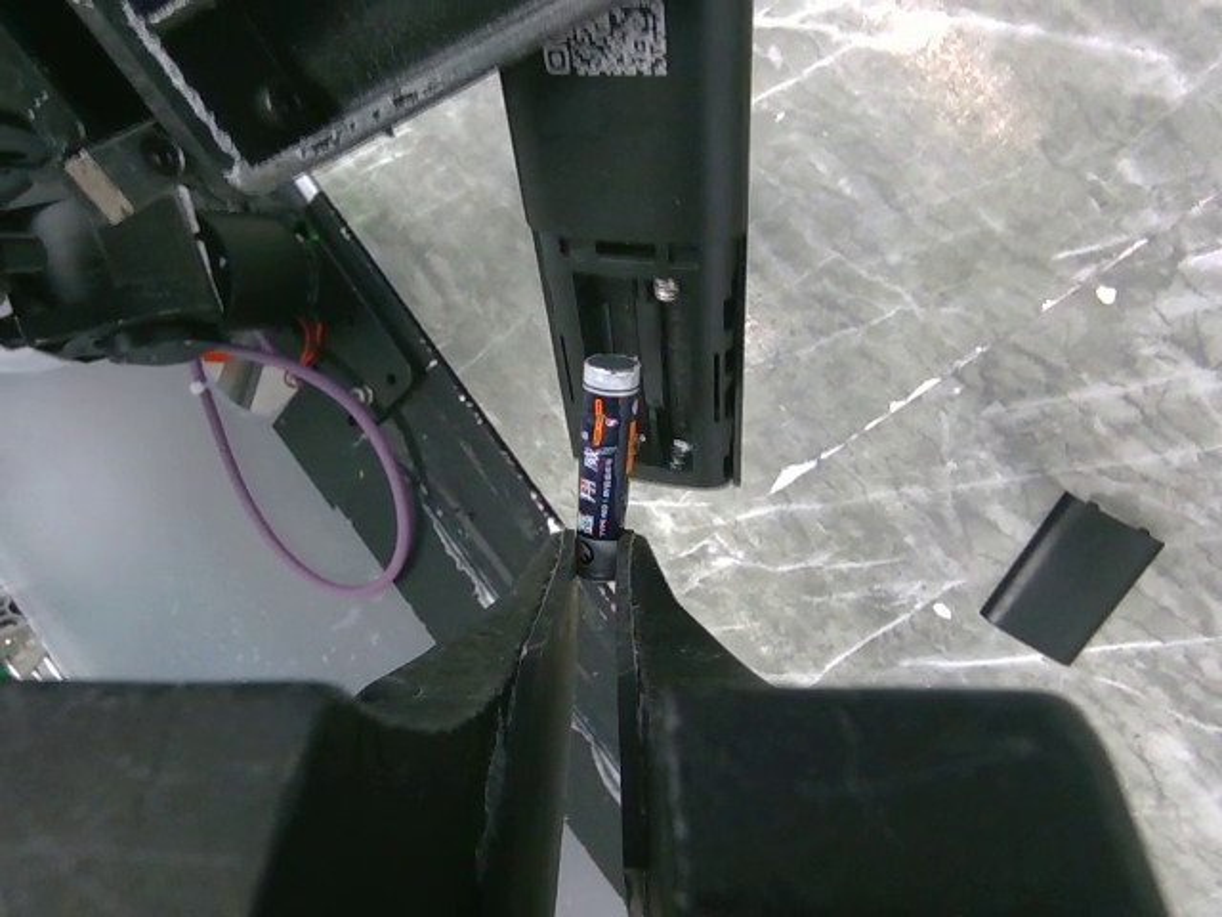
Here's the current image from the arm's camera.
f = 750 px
how long is the black cover @ (x=1083, y=558) actually, not in the image

About 6.1 cm, I think.

